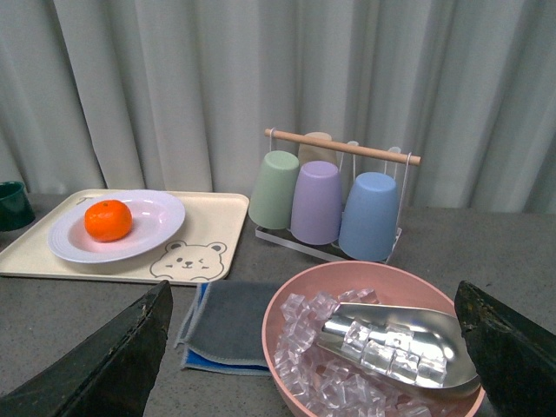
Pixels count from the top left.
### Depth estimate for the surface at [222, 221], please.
roughly 664mm

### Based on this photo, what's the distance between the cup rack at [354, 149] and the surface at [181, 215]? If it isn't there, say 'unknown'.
roughly 326mm

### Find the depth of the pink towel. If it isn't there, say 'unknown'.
unknown

